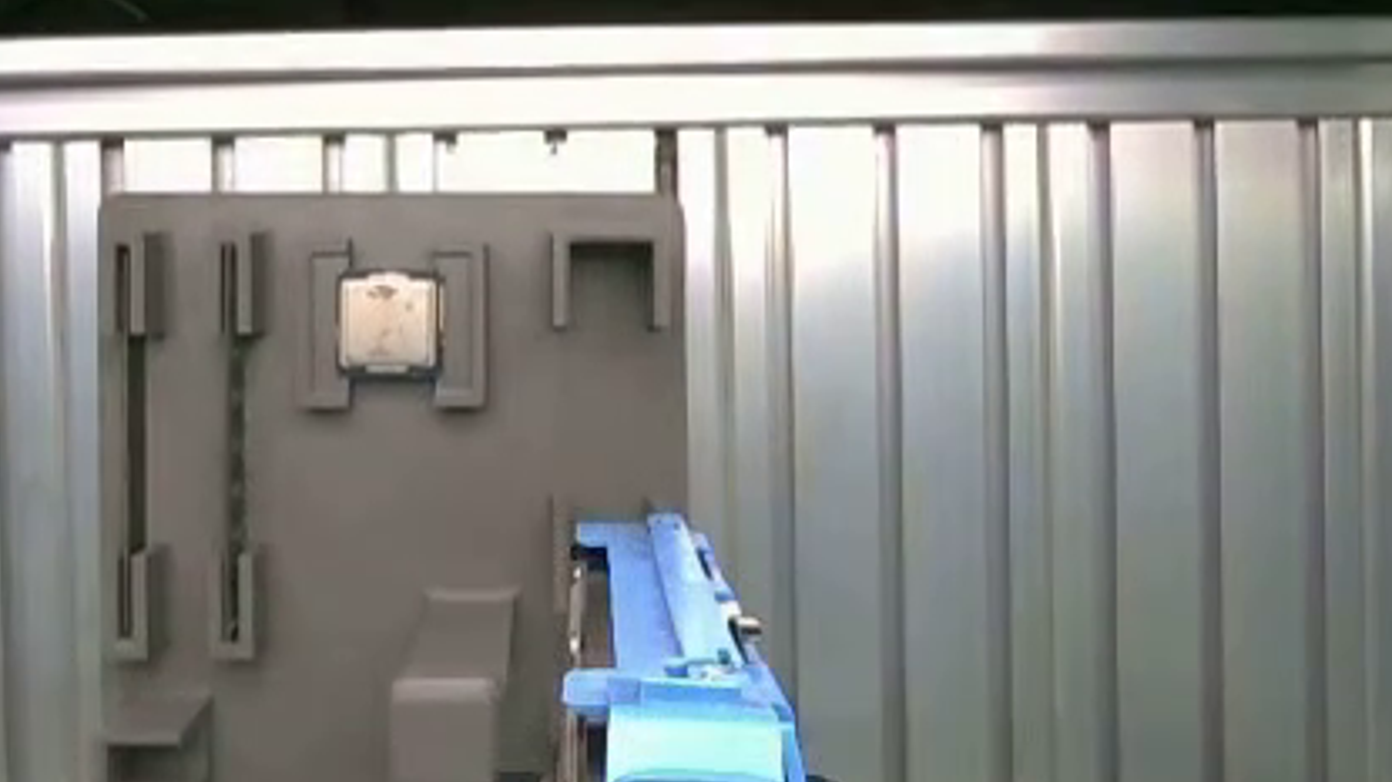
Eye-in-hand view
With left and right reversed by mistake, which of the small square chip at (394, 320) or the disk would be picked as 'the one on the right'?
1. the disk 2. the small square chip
2
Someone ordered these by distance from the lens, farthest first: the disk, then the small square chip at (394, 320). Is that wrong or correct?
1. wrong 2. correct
1
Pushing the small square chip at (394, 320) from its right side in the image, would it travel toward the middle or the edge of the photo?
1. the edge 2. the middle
1
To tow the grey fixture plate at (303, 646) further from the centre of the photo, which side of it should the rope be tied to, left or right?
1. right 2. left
2
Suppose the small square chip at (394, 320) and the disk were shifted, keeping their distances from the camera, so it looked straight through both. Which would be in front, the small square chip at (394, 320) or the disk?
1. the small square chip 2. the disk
2
